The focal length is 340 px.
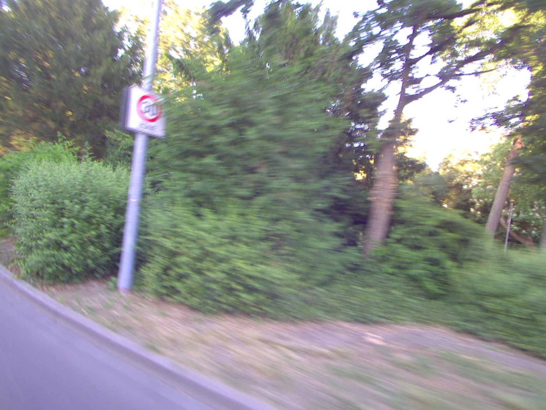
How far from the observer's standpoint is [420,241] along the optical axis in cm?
602

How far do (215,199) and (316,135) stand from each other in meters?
2.07

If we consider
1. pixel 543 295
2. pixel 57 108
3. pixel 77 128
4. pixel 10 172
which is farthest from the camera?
pixel 77 128

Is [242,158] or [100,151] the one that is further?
[100,151]

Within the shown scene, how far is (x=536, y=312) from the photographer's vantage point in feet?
13.6

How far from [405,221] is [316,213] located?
1813 mm

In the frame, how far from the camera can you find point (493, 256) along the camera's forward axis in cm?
573

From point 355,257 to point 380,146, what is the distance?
208 cm

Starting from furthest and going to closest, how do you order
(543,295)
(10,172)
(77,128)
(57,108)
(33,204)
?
1. (77,128)
2. (57,108)
3. (10,172)
4. (33,204)
5. (543,295)

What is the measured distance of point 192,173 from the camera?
533cm

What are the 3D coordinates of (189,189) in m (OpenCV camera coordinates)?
(-1.22, -0.22, 5.04)

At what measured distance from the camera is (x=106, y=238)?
5.42 meters

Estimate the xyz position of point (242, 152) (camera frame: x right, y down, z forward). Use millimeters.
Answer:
(-441, -734, 4988)

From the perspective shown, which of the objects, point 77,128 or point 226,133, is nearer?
point 226,133

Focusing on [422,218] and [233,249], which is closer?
[233,249]

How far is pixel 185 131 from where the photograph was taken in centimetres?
500

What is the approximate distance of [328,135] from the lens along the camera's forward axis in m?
5.53

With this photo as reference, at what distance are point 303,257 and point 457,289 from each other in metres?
3.02

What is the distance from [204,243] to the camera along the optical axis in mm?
4444

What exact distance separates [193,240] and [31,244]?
3040mm

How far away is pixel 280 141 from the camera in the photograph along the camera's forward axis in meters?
5.28

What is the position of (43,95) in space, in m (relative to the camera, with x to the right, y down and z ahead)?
(-9.03, -4.15, 13.78)

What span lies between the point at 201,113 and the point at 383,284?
12.7 feet
